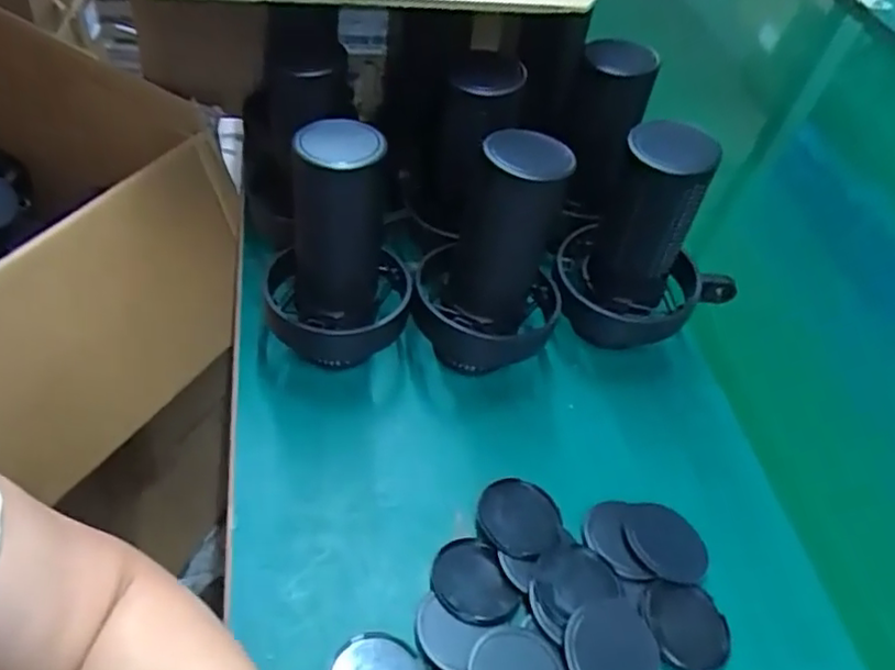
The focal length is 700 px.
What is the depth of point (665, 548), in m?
0.414
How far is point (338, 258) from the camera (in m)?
0.405
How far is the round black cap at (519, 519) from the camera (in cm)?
41.3
